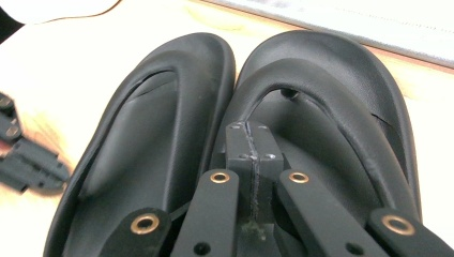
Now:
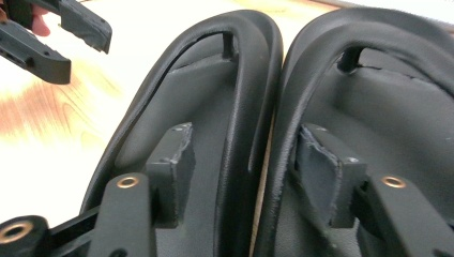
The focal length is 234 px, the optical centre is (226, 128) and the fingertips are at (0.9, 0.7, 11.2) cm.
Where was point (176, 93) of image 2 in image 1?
[136, 122]
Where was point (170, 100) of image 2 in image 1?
[134, 129]
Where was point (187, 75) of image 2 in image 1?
[148, 102]
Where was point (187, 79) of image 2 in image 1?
[148, 107]
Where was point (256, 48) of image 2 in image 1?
[194, 89]
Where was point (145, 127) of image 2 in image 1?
[107, 157]
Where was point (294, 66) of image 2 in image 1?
[236, 99]
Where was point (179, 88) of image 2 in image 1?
[139, 116]
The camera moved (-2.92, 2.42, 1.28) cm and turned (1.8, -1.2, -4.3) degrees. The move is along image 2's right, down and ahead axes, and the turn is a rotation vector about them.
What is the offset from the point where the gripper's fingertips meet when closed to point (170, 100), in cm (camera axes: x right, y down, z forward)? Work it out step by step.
Match in image 1: (134, 129)
Lens distortion: small
With the camera's turn undone = (134, 129) rotated by (-1.8, 1.2, 4.3) degrees = (140, 130)
Shift in x = 140 - 170 = -30 px
Pixels from centre = 140 - 226 = -86 px
Depth = (focal length * move right - pixels from centre * move ahead) / shift = (234 * (-2.92) - (-86) * 1.28) / (-30) = (-683.28 - (-110.08)) / (-30) = -573.2 / (-30) = 19.1 cm
Right of the camera = (x - centre x) * depth / focal length = (170 - 226) * 19.1 / 234 = -4.6 cm
Down from the camera = (y - centre y) * depth / focal length = (100 - 128) * 19.1 / 234 = -2.3 cm
Offset = (right, down, depth) - fingertips = (-4.6, -2.3, 19.1) - (0.9, 0.7, 11.2) = (-5.5, -3.0, 7.9) cm
Is that point where the fingertips would close? no
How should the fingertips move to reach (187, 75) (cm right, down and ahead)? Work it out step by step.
Match in image 1: (148, 102)
Lens distortion: small
With the camera's turn undone = (148, 102) rotated by (-1.8, 1.2, 4.3) degrees = (156, 104)
Shift in x = 156 - 187 = -31 px
Pixels from centre = 156 - 226 = -70 px
Depth = (focal length * move right - pixels from centre * move ahead) / shift = (234 * (-2.92) - (-70) * 1.28) / (-31) = (-683.28 - (-89.6)) / (-31) = -593.68 / (-31) = 19.2 cm
Right of the camera = (x - centre x) * depth / focal length = (187 - 226) * 19.2 / 234 = -3.2 cm
Down from the camera = (y - centre y) * depth / focal length = (75 - 128) * 19.2 / 234 = -4.3 cm
Offset = (right, down, depth) - fingertips = (-3.2, -4.3, 19.2) - (0.9, 0.7, 11.2) = (-4.1, -5.0, 8.0) cm
Is that point where the fingertips would close? no
